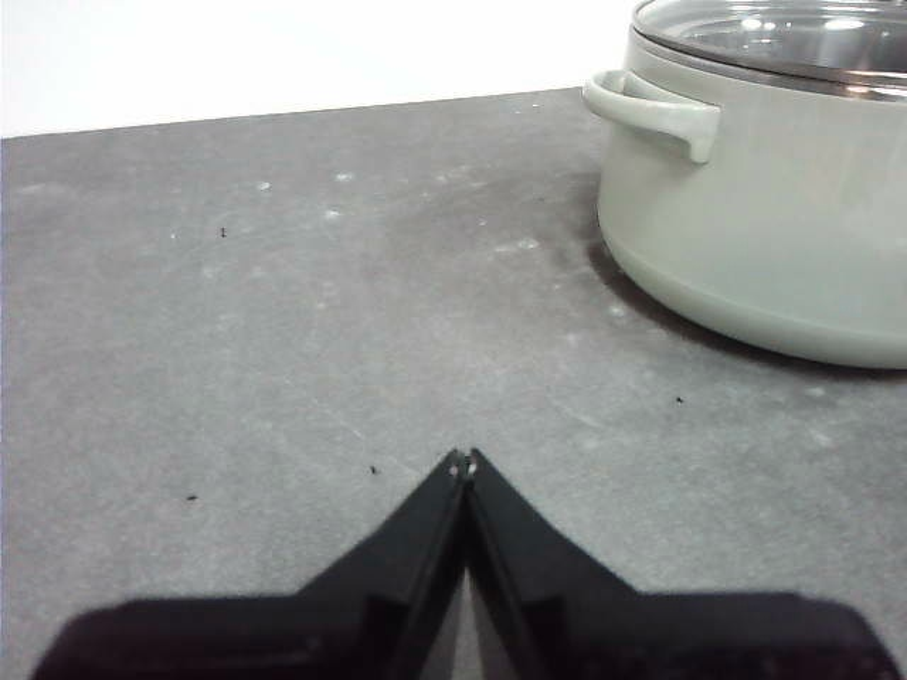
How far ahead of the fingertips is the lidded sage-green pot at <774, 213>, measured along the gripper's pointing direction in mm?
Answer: 160
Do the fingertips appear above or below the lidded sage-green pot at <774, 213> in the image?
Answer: below
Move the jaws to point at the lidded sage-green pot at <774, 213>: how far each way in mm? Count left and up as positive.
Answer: -131, 27
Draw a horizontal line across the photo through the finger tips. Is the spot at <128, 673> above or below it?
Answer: below
